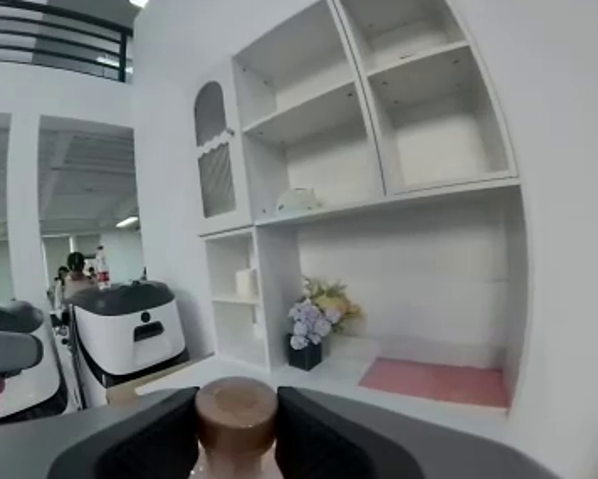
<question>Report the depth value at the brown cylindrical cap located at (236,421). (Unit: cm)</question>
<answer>7.3</answer>
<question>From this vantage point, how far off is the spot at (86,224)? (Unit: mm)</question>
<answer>3427</answer>
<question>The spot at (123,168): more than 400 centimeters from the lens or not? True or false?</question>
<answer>False.</answer>
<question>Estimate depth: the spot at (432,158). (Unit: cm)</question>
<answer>76.1</answer>
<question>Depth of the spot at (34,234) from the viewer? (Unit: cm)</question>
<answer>108.2</answer>
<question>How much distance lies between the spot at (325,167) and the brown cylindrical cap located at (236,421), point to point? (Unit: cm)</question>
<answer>93.6</answer>
